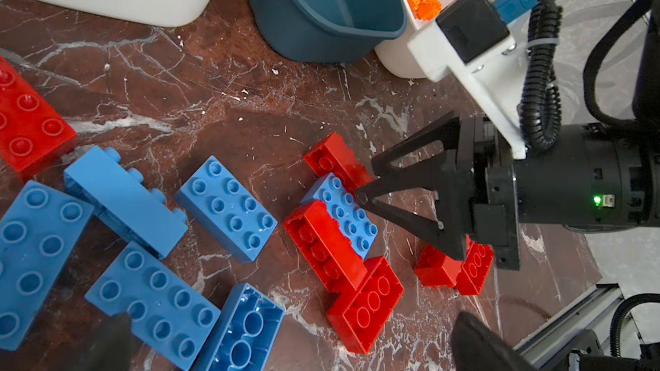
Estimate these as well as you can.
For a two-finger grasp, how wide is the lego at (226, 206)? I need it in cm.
Approximately 3.4 cm.

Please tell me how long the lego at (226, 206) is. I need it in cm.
Approximately 6.2 cm.

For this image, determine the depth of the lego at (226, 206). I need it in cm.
Approximately 20.2 cm.

